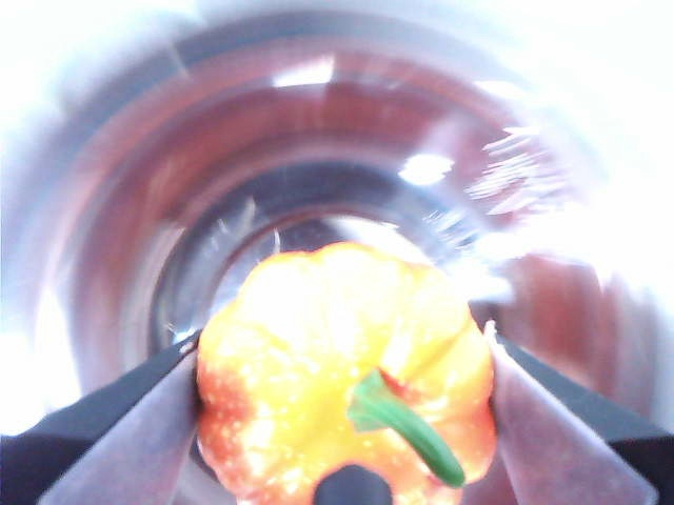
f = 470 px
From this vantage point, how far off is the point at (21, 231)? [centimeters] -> ~14.9 centimeters
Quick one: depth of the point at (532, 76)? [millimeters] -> ~160 millimeters
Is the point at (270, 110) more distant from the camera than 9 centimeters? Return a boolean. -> True
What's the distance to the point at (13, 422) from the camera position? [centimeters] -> ~14.9 centimeters
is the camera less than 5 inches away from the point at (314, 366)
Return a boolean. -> True
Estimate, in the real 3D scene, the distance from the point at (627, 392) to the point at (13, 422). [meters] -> ~0.205 meters
